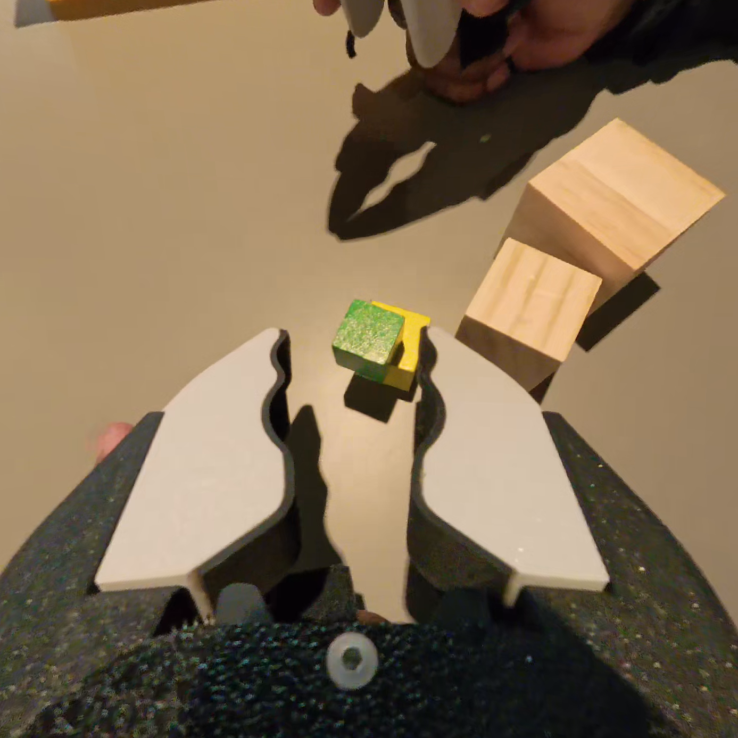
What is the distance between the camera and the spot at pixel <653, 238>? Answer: 0.153 metres
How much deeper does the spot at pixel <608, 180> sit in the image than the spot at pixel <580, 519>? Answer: 0.090 metres
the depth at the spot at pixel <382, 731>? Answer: 0.045 metres
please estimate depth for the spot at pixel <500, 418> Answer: 0.094 metres
